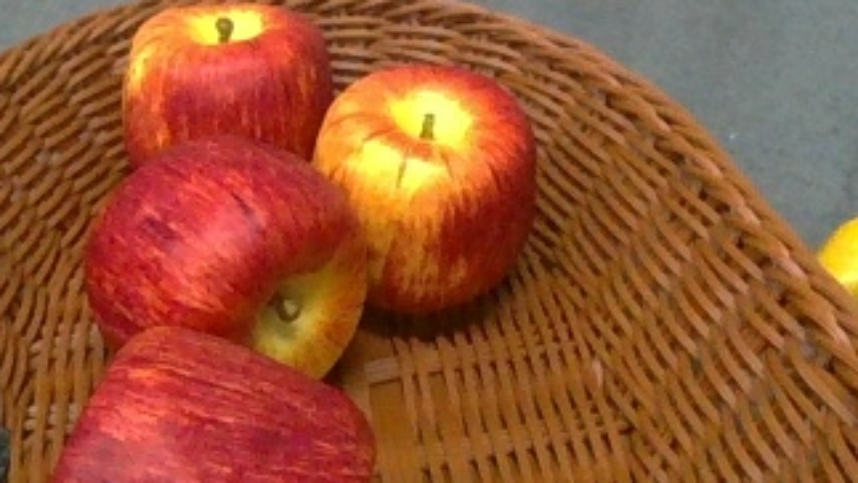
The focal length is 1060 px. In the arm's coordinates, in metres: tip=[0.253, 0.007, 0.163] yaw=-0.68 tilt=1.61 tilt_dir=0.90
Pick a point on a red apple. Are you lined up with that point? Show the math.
Red apple: pixel (429, 149)
Spot straight below the gripper: below the image
Offset right in the image ≈ 0.022 m
Offset up in the image ≈ 0.176 m
Image right, in the arm's axes = (cos(yaw), sin(yaw)) = (cos(-0.68), sin(-0.68)) = (0.778, -0.629)
Image up, in the arm's axes = (-sin(yaw), cos(yaw)) = (0.629, 0.778)
Move = offset right * image right + offset up * image up = 0.022 * (0.778, -0.629) + 0.176 * (0.629, 0.778) = (0.128, 0.123) m
Target = tip + move = (0.253, 0.007) + (0.128, 0.123) = (0.381, 0.130) m
Length of the move = sqrt(0.128^2 + 0.123^2) = 0.178 m
Lined up (within 0.02 m)? 0.178 >= 0.02, so no
